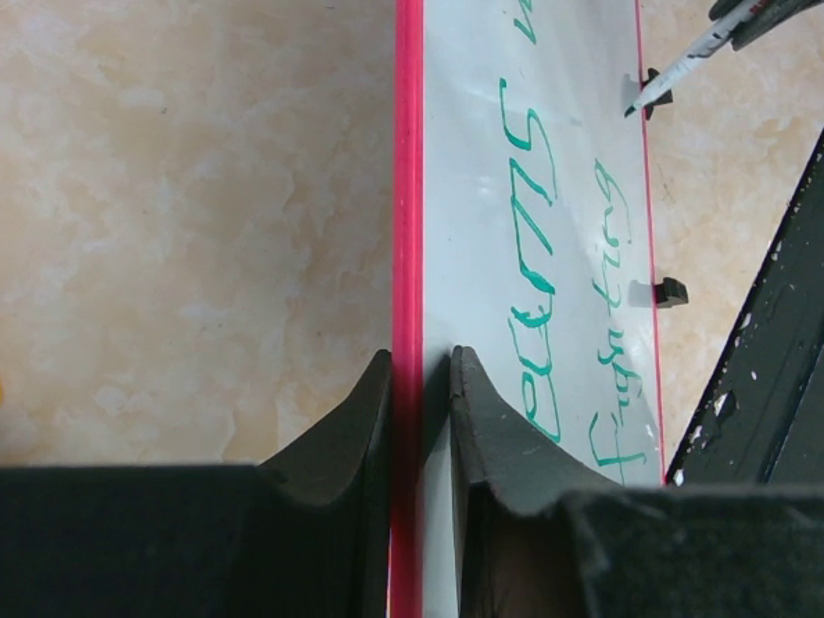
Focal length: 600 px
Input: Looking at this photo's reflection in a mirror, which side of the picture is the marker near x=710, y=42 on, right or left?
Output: left
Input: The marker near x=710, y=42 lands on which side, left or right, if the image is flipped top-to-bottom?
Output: right
